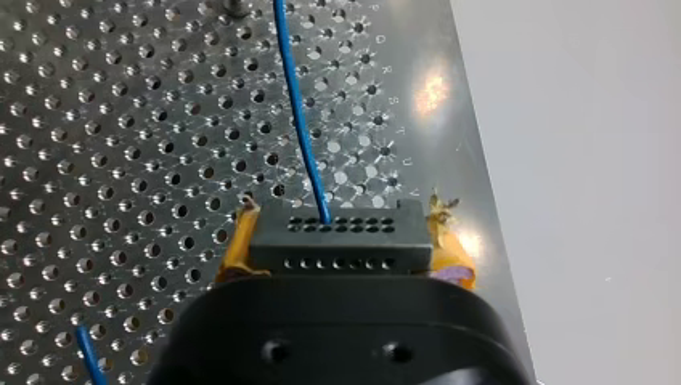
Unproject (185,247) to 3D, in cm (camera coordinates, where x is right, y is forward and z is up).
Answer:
(-9.4, 29.5, -3.1)

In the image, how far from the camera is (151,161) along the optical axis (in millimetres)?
296

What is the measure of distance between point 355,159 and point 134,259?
14.8 centimetres

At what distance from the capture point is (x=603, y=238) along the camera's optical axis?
0.33 meters

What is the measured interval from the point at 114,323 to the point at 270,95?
167 mm

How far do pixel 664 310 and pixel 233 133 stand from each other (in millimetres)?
312

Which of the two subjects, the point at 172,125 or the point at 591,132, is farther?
the point at 591,132

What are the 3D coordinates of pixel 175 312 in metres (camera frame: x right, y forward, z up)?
(-0.098, 0.291, -0.069)

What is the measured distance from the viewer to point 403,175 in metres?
0.31

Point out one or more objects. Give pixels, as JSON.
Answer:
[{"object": "blue cable", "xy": [299, 121]}, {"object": "black connector", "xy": [336, 244]}]

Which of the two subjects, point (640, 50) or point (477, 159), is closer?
point (477, 159)

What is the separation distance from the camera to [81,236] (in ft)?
0.96

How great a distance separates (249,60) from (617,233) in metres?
0.27

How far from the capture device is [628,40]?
1.093ft

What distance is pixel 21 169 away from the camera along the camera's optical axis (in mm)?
289

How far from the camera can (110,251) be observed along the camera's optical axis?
0.29 m

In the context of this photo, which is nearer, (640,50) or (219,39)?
(219,39)

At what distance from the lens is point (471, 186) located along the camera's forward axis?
30.8 centimetres
